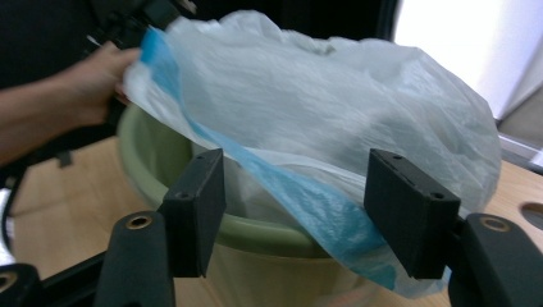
How far away from the viewer does pixel (461, 31) sit?

1425 mm

How far does the camera sit from pixel (71, 94)?

279 mm

Please tell me the depth of pixel (400, 224) as seen from the camera.

77 mm

Depth reading at pixel (502, 193)?

365 mm

dist pixel (400, 224) to pixel (76, 220)?

410 mm

How much distance separates the camera from pixel (136, 55)?

288 mm

Give the depth of pixel (542, 224) relative to the camera.

330 mm

